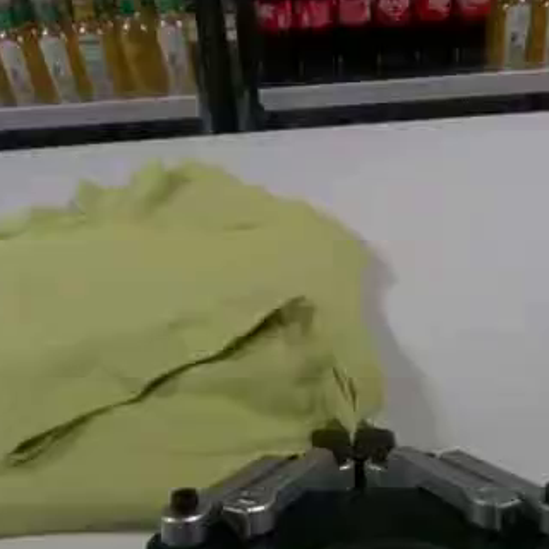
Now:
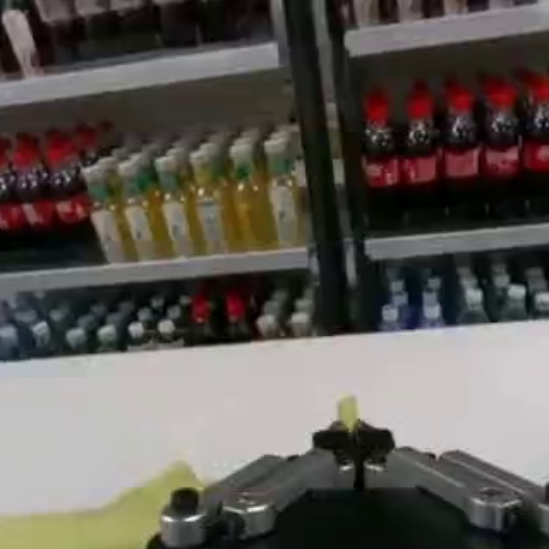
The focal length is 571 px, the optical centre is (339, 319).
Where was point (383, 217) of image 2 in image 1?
[278, 64]
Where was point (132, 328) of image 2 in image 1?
hidden
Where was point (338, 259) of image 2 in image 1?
[231, 109]
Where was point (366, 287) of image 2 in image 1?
hidden
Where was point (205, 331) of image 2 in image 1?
hidden
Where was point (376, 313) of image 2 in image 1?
hidden
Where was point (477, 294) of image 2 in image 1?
hidden
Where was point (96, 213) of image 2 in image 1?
out of view
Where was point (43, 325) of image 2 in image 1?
out of view
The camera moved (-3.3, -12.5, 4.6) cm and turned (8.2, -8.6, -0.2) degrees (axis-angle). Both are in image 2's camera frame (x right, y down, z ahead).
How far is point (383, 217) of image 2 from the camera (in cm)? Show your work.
Match in image 1: (278, 64)
Lens distortion: small
With the camera's turn undone = (278, 64) rotated by (-8.2, 8.6, 0.2) degrees = (366, 158)
Shift in y = 158 − 217 = -59 px
Pixels from centre = 158 − 319 = -161 px
Depth = (focal length × move down − pixels from centre × move ahead) ÷ shift = (571 × (-12.5) − (-161) × 4.6) ÷ (-59) = (-7137.5 − (-740.6)) ÷ (-59) = -6396.9 ÷ (-59) = 108.4 cm
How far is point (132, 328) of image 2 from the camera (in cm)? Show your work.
Match in image 1: hidden, so can't triangulate
Depth ≈ 122.0 cm
